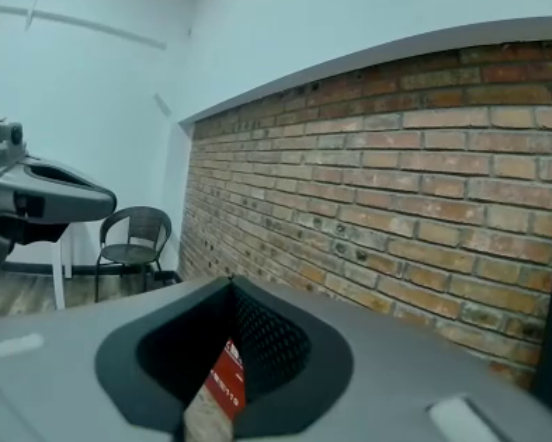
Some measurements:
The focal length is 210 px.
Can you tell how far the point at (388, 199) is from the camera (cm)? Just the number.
60.2
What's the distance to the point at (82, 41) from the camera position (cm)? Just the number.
81.0
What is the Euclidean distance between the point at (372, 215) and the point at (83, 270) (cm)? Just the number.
205.2
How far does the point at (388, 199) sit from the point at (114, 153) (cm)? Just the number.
176.2
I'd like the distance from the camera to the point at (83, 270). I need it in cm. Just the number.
135.6
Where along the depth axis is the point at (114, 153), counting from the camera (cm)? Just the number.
127.8
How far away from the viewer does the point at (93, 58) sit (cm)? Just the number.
92.6
